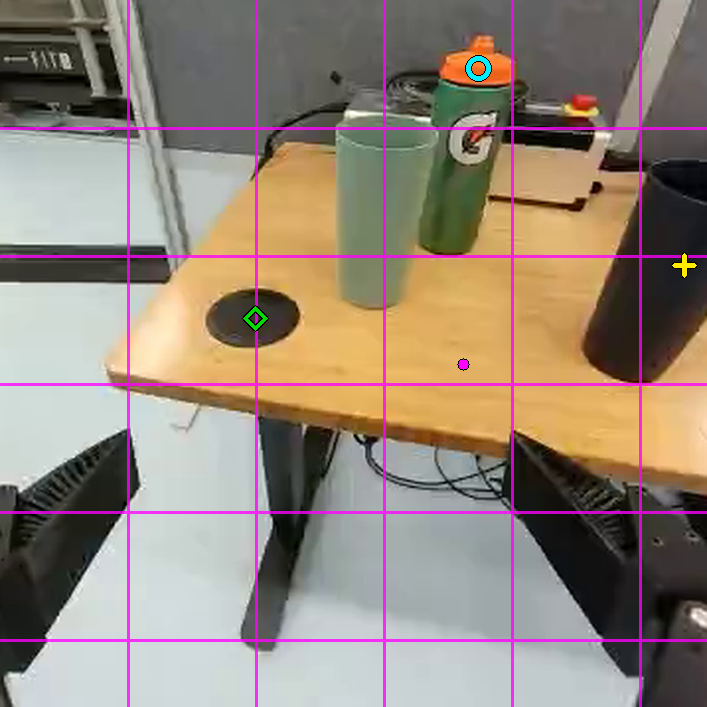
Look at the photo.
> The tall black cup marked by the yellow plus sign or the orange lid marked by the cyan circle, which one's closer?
the tall black cup
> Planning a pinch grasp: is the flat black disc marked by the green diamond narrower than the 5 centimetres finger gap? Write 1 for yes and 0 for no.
0
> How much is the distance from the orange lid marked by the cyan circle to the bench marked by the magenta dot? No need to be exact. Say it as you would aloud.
twenty-eight centimetres
